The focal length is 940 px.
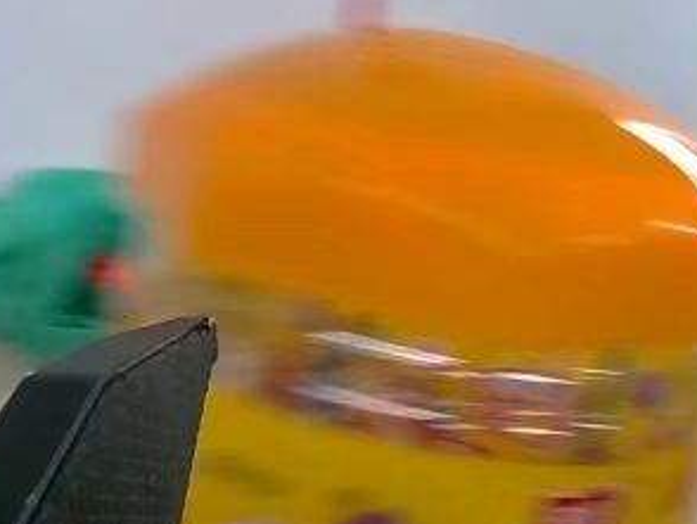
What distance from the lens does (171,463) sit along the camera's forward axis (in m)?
0.091

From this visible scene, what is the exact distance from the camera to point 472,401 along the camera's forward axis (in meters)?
0.144

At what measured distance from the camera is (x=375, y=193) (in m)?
0.137

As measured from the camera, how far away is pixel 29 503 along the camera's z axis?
65 mm

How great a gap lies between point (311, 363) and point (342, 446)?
1.4 cm

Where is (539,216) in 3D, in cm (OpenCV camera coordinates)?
(2.8, -0.7, 13.7)

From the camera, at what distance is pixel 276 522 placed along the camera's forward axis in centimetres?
15.6

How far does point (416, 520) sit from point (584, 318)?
0.043 m

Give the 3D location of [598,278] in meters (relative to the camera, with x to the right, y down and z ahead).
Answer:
(0.038, 0.003, 0.139)

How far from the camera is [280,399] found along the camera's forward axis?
0.151 meters

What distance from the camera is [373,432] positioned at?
14.8 cm

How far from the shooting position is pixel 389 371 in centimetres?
14.5

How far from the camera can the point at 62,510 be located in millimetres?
67

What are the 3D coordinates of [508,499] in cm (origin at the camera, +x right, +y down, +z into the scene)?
(2.6, 3.9, 14.9)
